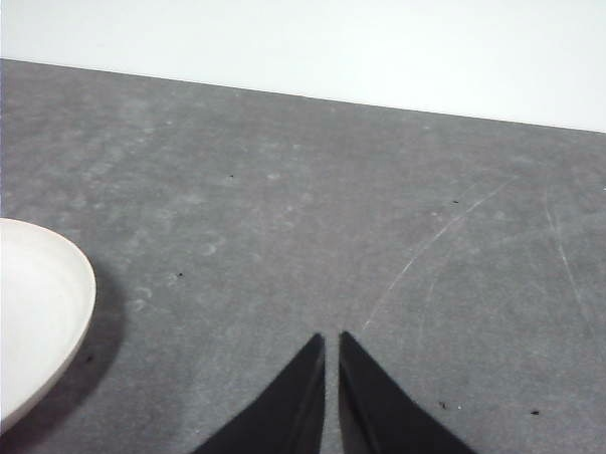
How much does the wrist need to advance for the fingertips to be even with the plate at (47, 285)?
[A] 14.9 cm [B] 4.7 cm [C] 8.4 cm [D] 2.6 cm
[A] 14.9 cm
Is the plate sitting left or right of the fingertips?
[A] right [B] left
[B] left
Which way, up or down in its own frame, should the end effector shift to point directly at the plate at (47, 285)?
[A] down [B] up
[A] down
